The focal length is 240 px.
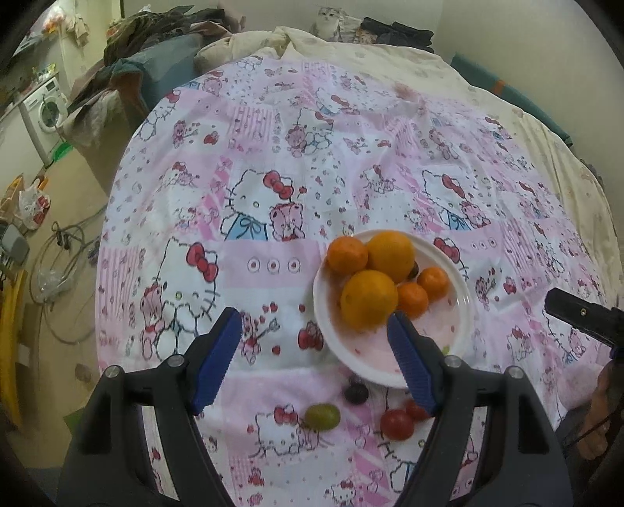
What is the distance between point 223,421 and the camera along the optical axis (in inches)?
6.54

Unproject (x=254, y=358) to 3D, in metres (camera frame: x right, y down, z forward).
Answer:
(-0.059, 0.107, 0.216)

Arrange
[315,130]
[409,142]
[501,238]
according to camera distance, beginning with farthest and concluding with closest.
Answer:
[409,142], [315,130], [501,238]

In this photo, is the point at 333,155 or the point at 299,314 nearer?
the point at 299,314

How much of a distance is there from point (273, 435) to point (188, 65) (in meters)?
0.769

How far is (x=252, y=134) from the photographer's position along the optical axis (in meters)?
0.391

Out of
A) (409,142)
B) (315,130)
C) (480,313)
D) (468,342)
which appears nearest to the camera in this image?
(468,342)

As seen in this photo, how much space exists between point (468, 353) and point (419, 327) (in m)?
0.078

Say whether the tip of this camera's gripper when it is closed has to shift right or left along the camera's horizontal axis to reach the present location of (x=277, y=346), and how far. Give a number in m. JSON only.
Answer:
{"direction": "left", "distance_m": 0.036}

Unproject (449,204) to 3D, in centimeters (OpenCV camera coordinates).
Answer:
(23.6, -8.0, 36.5)

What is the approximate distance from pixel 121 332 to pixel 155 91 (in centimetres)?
38.7

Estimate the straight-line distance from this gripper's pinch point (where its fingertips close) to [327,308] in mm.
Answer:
115

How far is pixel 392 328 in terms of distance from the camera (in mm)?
107

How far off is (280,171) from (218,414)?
1.079ft

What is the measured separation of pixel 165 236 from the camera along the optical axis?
0.808ft

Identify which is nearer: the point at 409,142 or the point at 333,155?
the point at 333,155

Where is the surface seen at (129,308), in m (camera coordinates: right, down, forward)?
(-0.215, 0.067, 0.214)

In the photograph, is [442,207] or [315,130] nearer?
[442,207]

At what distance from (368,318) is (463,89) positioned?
115.5cm

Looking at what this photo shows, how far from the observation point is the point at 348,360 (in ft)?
0.679

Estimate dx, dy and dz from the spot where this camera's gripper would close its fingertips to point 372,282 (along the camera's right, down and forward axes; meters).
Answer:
(0.057, -0.005, 0.093)

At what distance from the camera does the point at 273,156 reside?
373 millimetres

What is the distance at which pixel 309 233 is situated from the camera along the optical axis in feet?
0.974

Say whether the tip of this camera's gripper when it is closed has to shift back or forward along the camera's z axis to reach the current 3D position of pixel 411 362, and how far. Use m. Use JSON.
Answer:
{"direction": "back", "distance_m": 0.049}

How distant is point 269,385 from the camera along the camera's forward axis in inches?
7.96

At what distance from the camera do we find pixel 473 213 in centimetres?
35.0

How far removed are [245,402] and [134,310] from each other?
158 millimetres
